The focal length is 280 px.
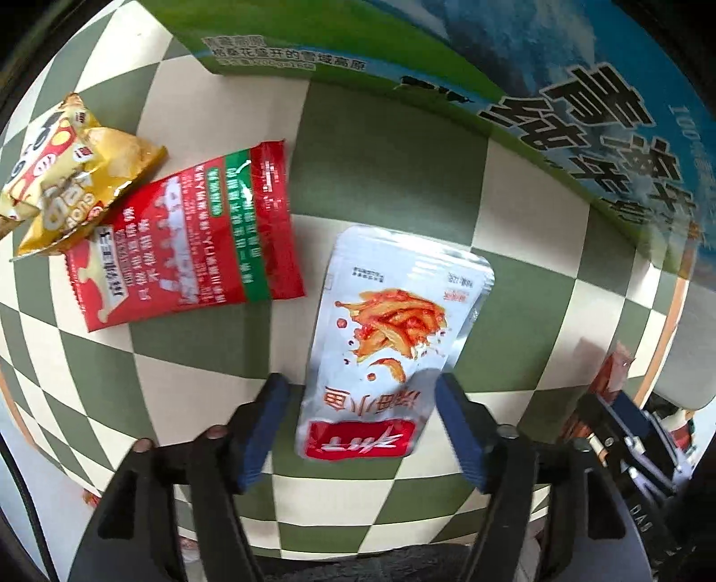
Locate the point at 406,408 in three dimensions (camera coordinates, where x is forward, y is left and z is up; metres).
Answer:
(0.127, -0.023, -0.052)

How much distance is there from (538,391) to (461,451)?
10.8 cm

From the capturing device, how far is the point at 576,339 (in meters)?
0.14

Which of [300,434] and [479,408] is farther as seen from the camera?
[300,434]

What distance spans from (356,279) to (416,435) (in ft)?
0.30

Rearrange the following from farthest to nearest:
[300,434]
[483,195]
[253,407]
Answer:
[300,434] > [483,195] > [253,407]

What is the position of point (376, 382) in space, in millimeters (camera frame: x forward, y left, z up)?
(120, -8, -35)

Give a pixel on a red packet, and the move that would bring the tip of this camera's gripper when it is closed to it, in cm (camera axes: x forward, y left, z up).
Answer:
(188,237), offset (-4.4, 6.4, 6.0)

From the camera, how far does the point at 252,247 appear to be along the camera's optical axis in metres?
0.09

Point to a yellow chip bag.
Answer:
(67,170)

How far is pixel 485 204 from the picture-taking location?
104 millimetres

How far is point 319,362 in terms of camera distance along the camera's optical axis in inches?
4.51

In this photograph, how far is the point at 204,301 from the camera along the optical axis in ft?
0.31

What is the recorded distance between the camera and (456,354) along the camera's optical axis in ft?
0.40

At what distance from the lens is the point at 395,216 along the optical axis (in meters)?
0.10

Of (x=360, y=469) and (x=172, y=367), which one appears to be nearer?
(x=172, y=367)

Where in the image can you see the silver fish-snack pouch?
(389, 340)

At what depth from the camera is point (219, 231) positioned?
0.287ft

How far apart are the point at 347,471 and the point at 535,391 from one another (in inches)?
5.11

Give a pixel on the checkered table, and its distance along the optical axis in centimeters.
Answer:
[367,148], 9.2 centimeters

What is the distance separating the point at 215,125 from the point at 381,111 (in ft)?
0.22
